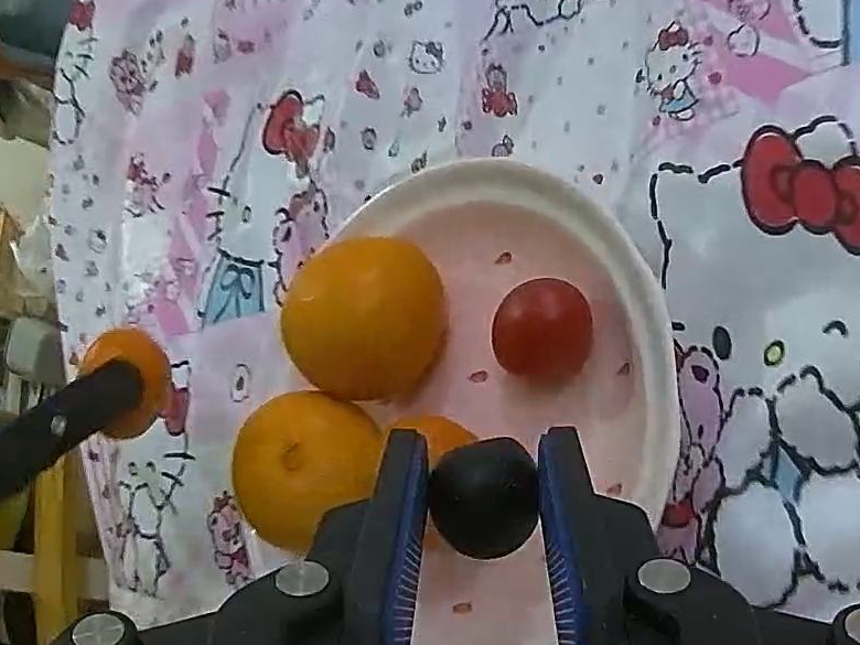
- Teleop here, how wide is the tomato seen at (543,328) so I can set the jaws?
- 3.2 cm
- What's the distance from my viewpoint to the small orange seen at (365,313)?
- 23.3 cm
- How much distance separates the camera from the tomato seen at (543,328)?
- 20.7 cm
